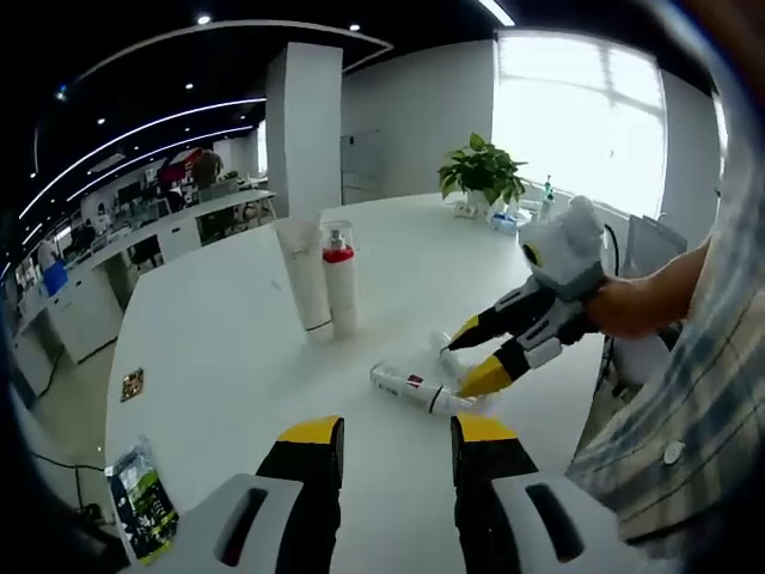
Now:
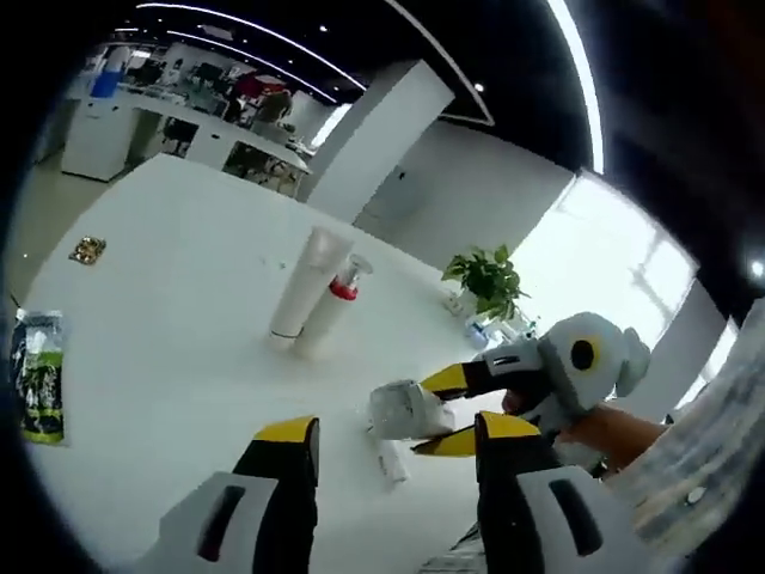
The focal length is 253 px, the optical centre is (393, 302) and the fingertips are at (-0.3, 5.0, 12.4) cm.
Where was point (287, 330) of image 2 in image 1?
[318, 320]
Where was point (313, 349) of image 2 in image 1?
[351, 322]
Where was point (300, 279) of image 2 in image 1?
[295, 271]
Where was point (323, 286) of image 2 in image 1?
[319, 264]
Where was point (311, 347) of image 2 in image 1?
[347, 321]
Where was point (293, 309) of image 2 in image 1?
[308, 298]
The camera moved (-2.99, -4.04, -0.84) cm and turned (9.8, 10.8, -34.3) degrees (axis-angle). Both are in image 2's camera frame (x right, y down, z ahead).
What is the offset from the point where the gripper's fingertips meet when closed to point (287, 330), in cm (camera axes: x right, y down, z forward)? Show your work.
Same point in image 1: (318, 320)
Lens distortion: too large to triangulate
Estimated depth: about 30.3 cm
Right of the camera: about -13.6 cm
Down from the camera: about 3.6 cm
From the fingertips = (right, down, depth) - fingertips = (-13.6, 3.6, 30.3) - (-0.3, 5.0, 12.4) = (-13.3, -1.4, 17.9) cm
Between the fingers? no
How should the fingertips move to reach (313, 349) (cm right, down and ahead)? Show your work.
Same point in image 1: (351, 322)
Lens distortion: too large to triangulate
Estimated depth: about 35.2 cm
Right of the camera: about -11.7 cm
Down from the camera: about 6.9 cm
From the fingertips = (right, down, depth) - fingertips = (-11.7, 6.9, 35.2) - (-0.3, 5.0, 12.4) = (-11.4, 1.9, 22.8) cm
Between the fingers? no
